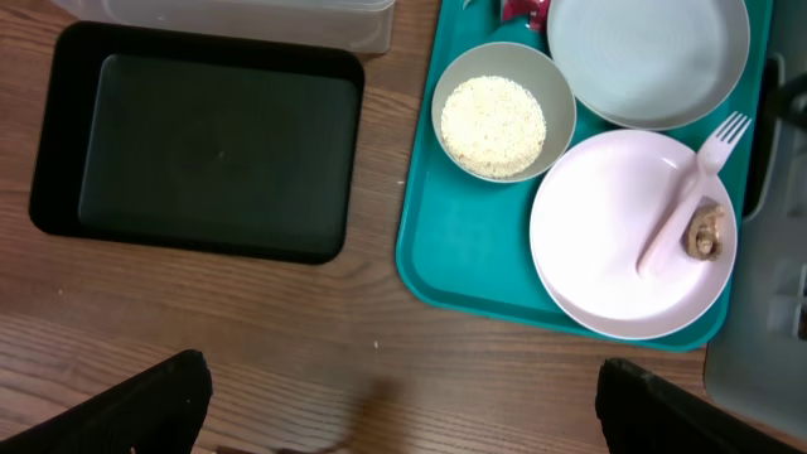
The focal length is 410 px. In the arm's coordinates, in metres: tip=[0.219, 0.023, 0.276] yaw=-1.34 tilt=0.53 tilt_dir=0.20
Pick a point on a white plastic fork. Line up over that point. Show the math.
White plastic fork: pixel (719, 145)
Going straight down, the gripper lands at: (396, 286)
Gap right in the picture ≈ 0.279 m
Gap up in the picture ≈ 0.126 m
Picture right, in the arm's axes = (cos(yaw), sin(yaw)) = (cos(-1.34), sin(-1.34)) = (0.229, -0.973)
Picture up, in the arm's axes = (-sin(yaw), cos(yaw)) = (0.973, 0.229)
Move = gap right · picture right + gap up · picture up = 0.279 · (0.229, -0.973) + 0.126 · (0.973, 0.229) = (0.186, -0.243) m
Goal = tip + move = (0.219, 0.023) + (0.186, -0.243) = (0.405, -0.220) m
Length of the move = √(0.186² + (-0.243)²) = 0.306 m
Already lined up (within 0.02 m)? 0.306 ≥ 0.02, so no
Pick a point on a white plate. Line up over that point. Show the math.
White plate: pixel (609, 191)
Going straight down, the gripper lands at: (396, 286)
Gap right in the picture ≈ 0.197 m
Gap up in the picture ≈ 0.090 m
Picture right, in the arm's axes = (cos(yaw), sin(yaw)) = (cos(-1.34), sin(-1.34)) = (0.229, -0.973)
Picture up, in the arm's axes = (-sin(yaw), cos(yaw)) = (0.973, 0.229)
Move = gap right · picture right + gap up · picture up = 0.197 · (0.229, -0.973) + 0.090 · (0.973, 0.229) = (0.133, -0.171) m
Goal = tip + move = (0.219, 0.023) + (0.133, -0.171) = (0.352, -0.148) m
Length of the move = √(0.133² + (-0.171)²) = 0.217 m
Already lined up (within 0.02 m)? 0.217 ≥ 0.02, so no
